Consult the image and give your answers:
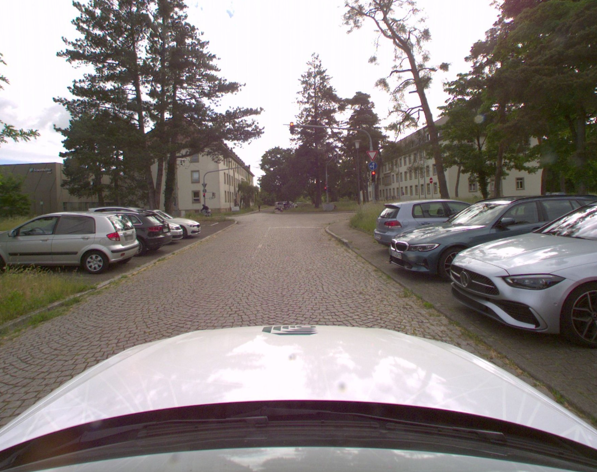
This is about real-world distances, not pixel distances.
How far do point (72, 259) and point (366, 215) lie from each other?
12.6 meters

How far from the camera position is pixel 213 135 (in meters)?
25.6

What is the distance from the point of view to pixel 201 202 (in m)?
55.9

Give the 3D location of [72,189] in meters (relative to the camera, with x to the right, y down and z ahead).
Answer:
(-32.60, -6.64, 45.43)

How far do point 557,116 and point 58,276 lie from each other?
2734cm

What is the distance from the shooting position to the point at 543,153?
22.7 m

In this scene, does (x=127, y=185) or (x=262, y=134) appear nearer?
(x=262, y=134)

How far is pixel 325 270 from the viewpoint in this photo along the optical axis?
7475mm

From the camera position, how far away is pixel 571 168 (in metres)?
22.6

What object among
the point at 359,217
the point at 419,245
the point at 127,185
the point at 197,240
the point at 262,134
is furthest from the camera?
the point at 127,185

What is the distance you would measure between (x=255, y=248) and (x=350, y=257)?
3469 millimetres

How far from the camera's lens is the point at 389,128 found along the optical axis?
1014 inches

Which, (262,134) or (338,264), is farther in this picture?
(262,134)

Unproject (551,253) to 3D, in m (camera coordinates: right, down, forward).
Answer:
(2.83, 0.18, 3.85)

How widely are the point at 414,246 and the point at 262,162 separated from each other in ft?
196

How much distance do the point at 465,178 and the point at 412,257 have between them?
58703mm

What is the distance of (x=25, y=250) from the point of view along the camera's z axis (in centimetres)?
766

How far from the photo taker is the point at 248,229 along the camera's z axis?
20268 millimetres

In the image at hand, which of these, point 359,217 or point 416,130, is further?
point 416,130

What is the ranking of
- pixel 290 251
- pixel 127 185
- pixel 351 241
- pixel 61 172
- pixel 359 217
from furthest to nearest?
pixel 127 185, pixel 61 172, pixel 359 217, pixel 351 241, pixel 290 251

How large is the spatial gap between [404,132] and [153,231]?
24.7m

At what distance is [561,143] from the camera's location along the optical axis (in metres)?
21.3

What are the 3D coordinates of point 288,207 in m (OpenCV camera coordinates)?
(-1.87, -5.14, 59.28)
